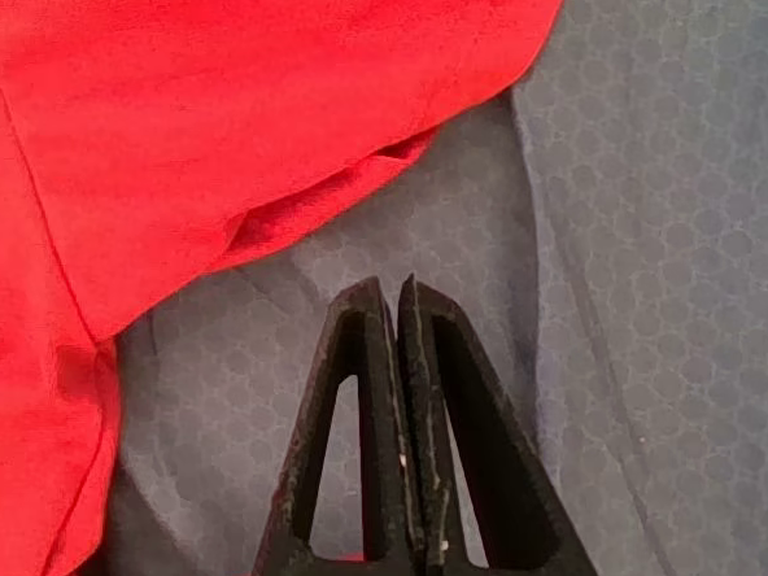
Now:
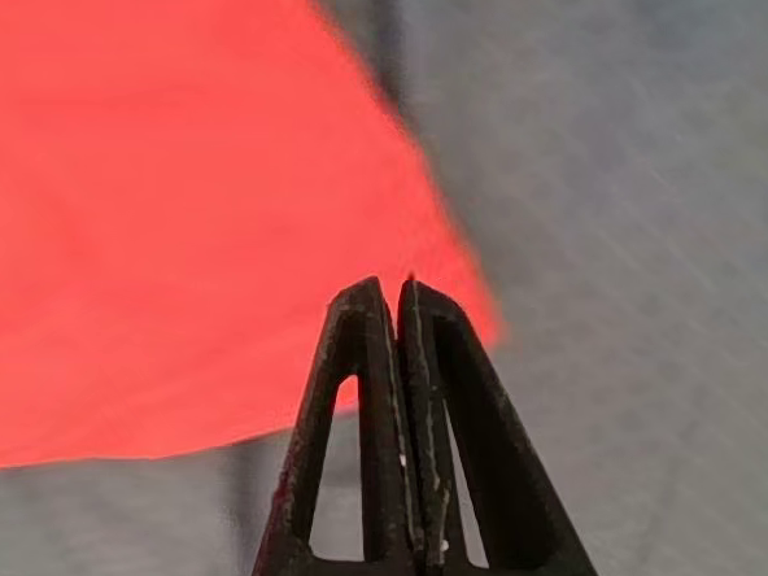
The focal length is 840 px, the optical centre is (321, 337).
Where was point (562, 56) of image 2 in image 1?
out of view
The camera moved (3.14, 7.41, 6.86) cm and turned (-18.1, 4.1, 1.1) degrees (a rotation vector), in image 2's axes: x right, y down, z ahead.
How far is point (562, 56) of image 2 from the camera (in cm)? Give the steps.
Match in image 1: out of view, so can't triangulate
Estimated depth ≈ 16.3 cm
